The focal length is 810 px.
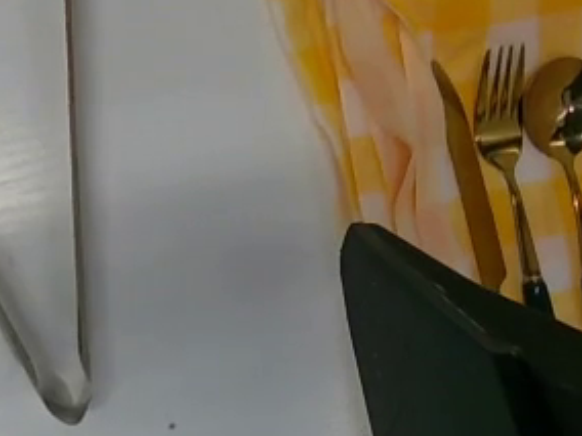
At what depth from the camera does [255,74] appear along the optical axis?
14.22 inches

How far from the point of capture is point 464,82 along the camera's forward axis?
38.1 centimetres

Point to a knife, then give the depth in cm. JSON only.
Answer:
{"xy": [466, 179], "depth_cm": 38.3}

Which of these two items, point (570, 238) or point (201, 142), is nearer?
point (201, 142)

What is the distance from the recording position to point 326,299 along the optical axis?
0.371 m

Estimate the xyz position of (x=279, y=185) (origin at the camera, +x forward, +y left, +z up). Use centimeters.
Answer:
(36.5, 0.6, 1.5)

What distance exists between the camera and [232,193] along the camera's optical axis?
0.359 metres

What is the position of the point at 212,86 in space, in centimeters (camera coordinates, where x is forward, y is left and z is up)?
(35.6, 3.5, 5.9)

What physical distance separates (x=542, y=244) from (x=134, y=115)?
0.647 feet

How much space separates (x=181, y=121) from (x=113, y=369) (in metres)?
0.111

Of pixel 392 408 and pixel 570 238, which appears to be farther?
pixel 570 238

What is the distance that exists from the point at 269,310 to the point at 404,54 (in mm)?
126

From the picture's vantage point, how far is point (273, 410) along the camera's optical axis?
0.365 metres

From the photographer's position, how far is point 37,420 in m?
0.337

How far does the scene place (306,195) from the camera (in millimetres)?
368

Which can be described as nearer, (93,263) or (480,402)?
(480,402)

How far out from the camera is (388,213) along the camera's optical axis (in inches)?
14.51
